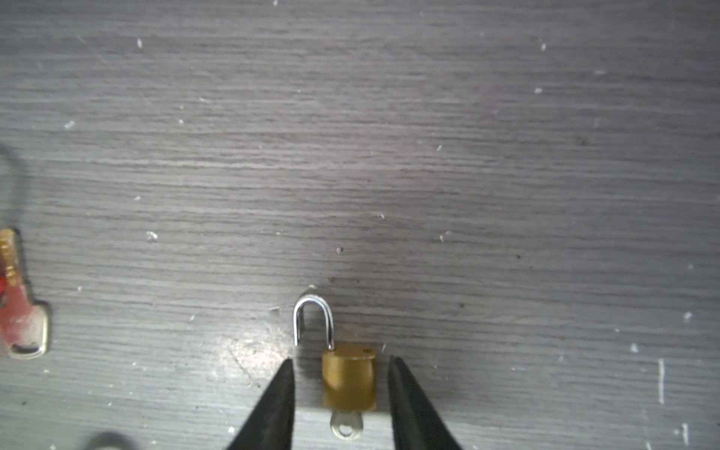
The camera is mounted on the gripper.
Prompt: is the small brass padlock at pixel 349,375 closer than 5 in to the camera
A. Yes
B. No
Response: A.

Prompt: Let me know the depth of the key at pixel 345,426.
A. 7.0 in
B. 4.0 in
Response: B.

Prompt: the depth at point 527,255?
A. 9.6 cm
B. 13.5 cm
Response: A.

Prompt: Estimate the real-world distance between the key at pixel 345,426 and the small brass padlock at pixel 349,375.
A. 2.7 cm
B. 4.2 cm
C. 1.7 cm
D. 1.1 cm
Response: A.

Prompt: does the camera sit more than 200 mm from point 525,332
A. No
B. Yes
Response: A.

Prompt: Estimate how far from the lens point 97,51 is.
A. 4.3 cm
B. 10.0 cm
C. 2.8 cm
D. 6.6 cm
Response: B.

